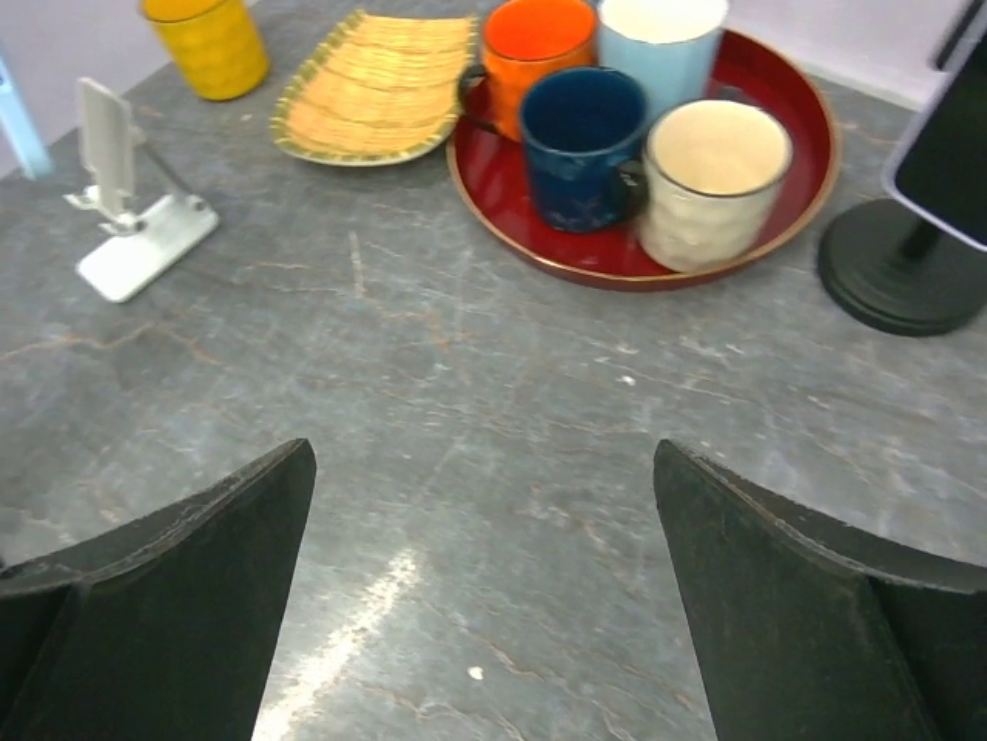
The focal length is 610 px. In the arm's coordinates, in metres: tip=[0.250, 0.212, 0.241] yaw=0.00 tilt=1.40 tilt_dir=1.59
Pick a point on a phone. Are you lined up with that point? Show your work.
Phone: pixel (936, 165)
Going straight down, the gripper lands at: (532, 609)
Error right in the image ≈ 0.226 m
Error up in the image ≈ 0.189 m
Image right, in the arm's axes = (cos(yaw), sin(yaw)) = (cos(0.00), sin(0.00)) = (1.000, 0.000)
Image up, in the arm's axes = (-sin(yaw), cos(yaw)) = (0.000, 1.000)
Move = error right · image right + error up · image up = 0.226 · (1.000, 0.000) + 0.189 · (0.000, 1.000) = (0.226, 0.189) m
New position = tip + move = (0.250, 0.212) + (0.226, 0.189) = (0.476, 0.401) m
Distance to move = √(0.226² + 0.189²) = 0.295 m
Lined up (within 0.02 m)? 0.295 ≥ 0.02, so no
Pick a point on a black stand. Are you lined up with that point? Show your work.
Black stand: pixel (906, 278)
Going straight down, the gripper lands at: (532, 609)
Error right in the image ≈ 0.262 m
Error up in the image ≈ 0.197 m
Image right, in the arm's axes = (cos(yaw), sin(yaw)) = (cos(0.00), sin(0.00)) = (1.000, 0.000)
Image up, in the arm's axes = (-sin(yaw), cos(yaw)) = (0.000, 1.000)
Move = error right · image right + error up · image up = 0.262 · (1.000, 0.000) + 0.197 · (0.000, 1.000) = (0.262, 0.197) m
New position = tip + move = (0.250, 0.212) + (0.262, 0.197) = (0.512, 0.409) m
Distance to move = √(0.262² + 0.197²) = 0.328 m
Lined up (within 0.02 m)? 0.328 ≥ 0.02, so no
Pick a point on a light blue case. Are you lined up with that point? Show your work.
Light blue case: pixel (28, 145)
Going straight down, the gripper lands at: (532, 609)
Error right in the image ≈ -0.219 m
Error up in the image ≈ 0.180 m
Image right, in the arm's axes = (cos(yaw), sin(yaw)) = (cos(0.00), sin(0.00)) = (1.000, 0.000)
Image up, in the arm's axes = (-sin(yaw), cos(yaw)) = (0.000, 1.000)
Move = error right · image right + error up · image up = -0.219 · (1.000, 0.000) + 0.180 · (0.000, 1.000) = (-0.219, 0.180) m
New position = tip + move = (0.250, 0.212) + (-0.219, 0.180) = (0.031, 0.392) m
Distance to move = √((-0.219)² + 0.180²) = 0.283 m
Lined up (within 0.02 m)? 0.283 ≥ 0.02, so no
